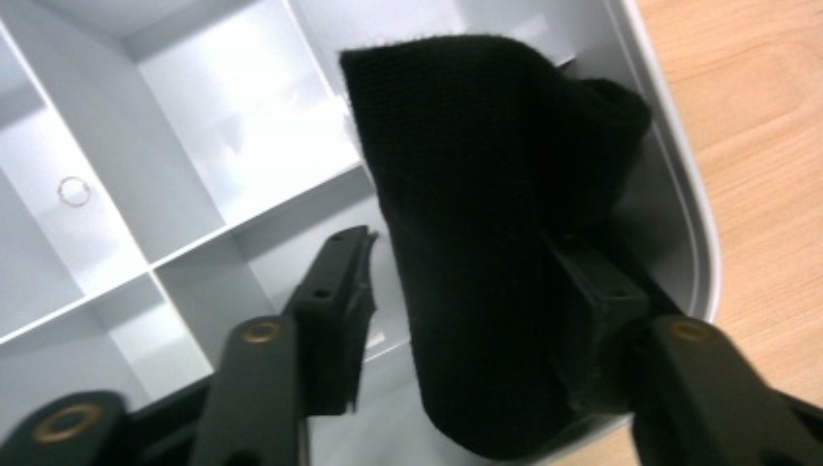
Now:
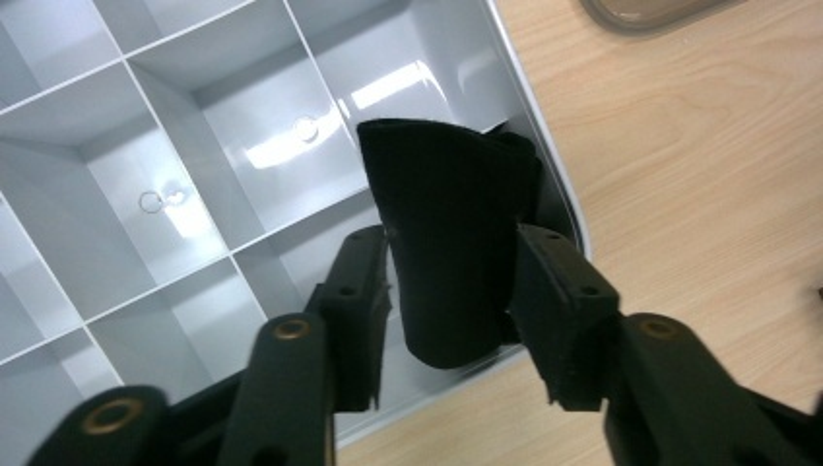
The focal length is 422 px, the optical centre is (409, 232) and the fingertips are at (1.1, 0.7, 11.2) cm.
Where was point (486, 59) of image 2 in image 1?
out of view
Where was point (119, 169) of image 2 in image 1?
[32, 146]
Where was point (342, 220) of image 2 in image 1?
[332, 214]
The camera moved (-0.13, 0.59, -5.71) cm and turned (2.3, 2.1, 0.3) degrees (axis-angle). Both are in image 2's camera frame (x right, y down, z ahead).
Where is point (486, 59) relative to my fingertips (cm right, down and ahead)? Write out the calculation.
Match in image 1: out of view, so can't triangulate
Estimated depth ≈ 15.8 cm
Right of the camera = (x − centre x) × depth / focal length = (486 − 409) × 15.8 / 422 = 2.9 cm
Down from the camera = (y − centre y) × depth / focal length = (59 − 232) × 15.8 / 422 = -6.5 cm
From the fingertips = (right, down, depth) − fingertips = (2.9, -6.5, 15.8) − (1.1, 0.7, 11.2) = (1.8, -7.2, 4.6) cm
Is that point where the fingertips would close? no
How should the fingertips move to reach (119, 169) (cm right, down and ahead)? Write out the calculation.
Match in image 1: (32, 146)
Lens distortion: small
With the camera's turn undone = (32, 146) rotated by (-2.3, -2.1, -0.3) degrees = (6, 163)
Parallax in x = 6 − 119 = -113 px
Pixels from centre = 6 − 409 = -403 px
Depth = (focal length × move right − pixels from centre × move ahead) / parallax = (422 × (-0.13) − (-403) × (-5.71)) / (-113) = (-54.86 − 2301.13) / (-113) = -2355.99 / (-113) = 20.8 cm
Right of the camera ≈ -14.5 cm
Down from the camera ≈ -3.1 cm
From the fingertips = (right, down, depth) − fingertips = (-14.5, -3.1, 20.8) − (1.1, 0.7, 11.2) = (-15.6, -3.8, 9.6) cm
Is that point where the fingertips would close? no
